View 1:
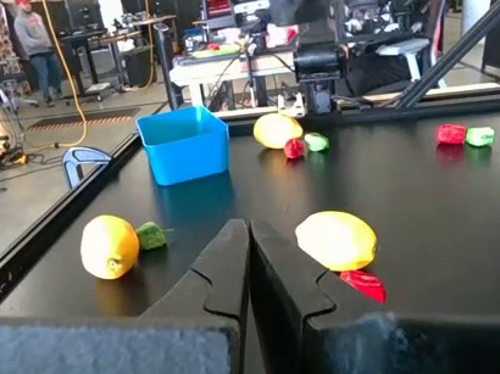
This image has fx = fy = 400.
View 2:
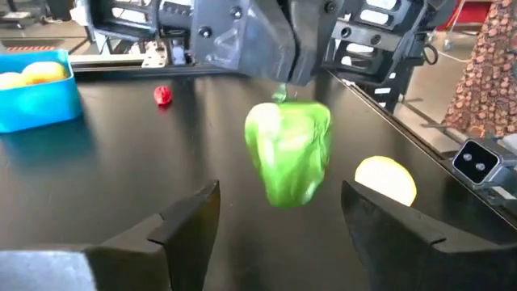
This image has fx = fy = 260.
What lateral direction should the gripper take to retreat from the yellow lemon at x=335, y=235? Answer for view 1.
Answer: Left.
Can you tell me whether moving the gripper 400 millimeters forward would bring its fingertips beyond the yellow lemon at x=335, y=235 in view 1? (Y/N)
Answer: Y.
